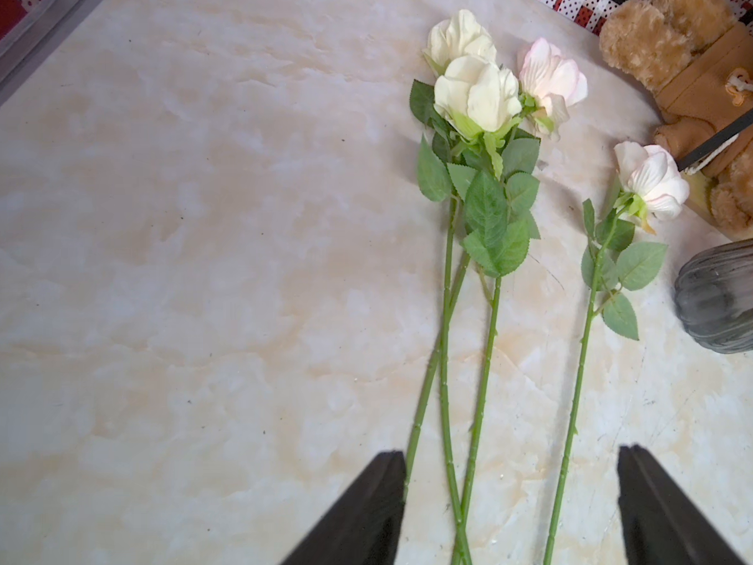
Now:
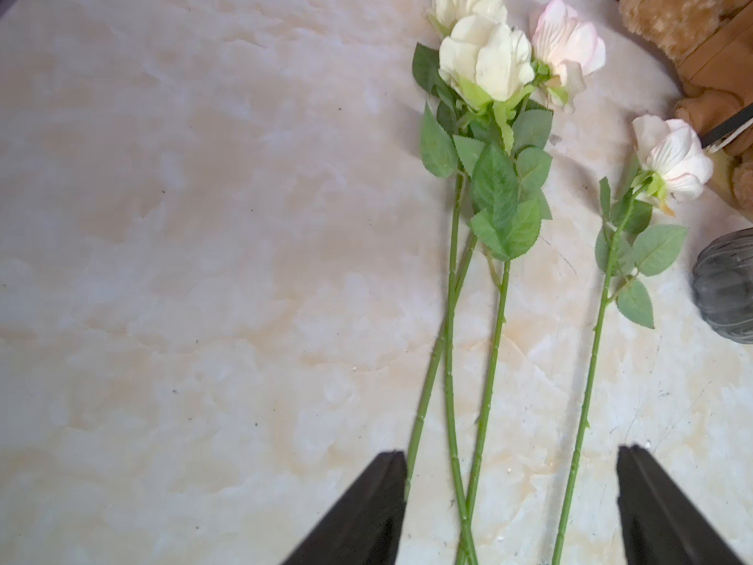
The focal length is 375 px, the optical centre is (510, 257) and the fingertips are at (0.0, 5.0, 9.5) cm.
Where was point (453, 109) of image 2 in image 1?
[447, 139]
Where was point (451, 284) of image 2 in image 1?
[446, 300]
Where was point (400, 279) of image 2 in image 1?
[398, 296]
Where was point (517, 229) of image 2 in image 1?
[507, 248]
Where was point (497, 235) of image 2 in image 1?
[488, 253]
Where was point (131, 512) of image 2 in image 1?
[147, 515]
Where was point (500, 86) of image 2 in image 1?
[490, 119]
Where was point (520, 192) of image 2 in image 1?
[510, 213]
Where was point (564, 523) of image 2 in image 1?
[555, 526]
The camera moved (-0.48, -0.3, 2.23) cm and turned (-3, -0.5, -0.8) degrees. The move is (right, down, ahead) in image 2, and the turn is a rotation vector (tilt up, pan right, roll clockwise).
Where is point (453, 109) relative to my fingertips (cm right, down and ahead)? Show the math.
Same point in image 1: (447, 139)
Lens distortion: small
With the camera's turn undone = (447, 139) rotated by (3, 0.5, 0.8) degrees = (451, 116)
Parallax in y = 116 − 109 = 7 px, too small to triangulate
Depth ≈ 29.4 cm
Right of the camera ≈ -4.5 cm
Down from the camera ≈ -10.9 cm
From the fingertips = (right, down, depth) − fingertips = (-4.5, -10.9, 29.4) − (0.0, 5.0, 9.5) = (-4.5, -15.9, 19.9) cm
Between the fingers? no
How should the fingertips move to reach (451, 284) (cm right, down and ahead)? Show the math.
Same point in image 1: (446, 300)
Lens distortion: small
With the camera's turn undone = (446, 300) rotated by (3, 0.5, 0.8) degrees = (449, 279)
Parallax in y = 279 − 284 = -5 px, too small to triangulate
Depth ≈ 28.3 cm
Right of the camera = (x − centre x) × depth / focal length = (451 − 510) × 28.3 / 375 = -4.5 cm
Down from the camera = (y − centre y) × depth / focal length = (284 − 257) × 28.3 / 375 = 2.0 cm
From the fingertips = (right, down, depth) − fingertips = (-4.5, 2.0, 28.3) − (0.0, 5.0, 9.5) = (-4.5, -3.0, 18.8) cm
Between the fingers? no
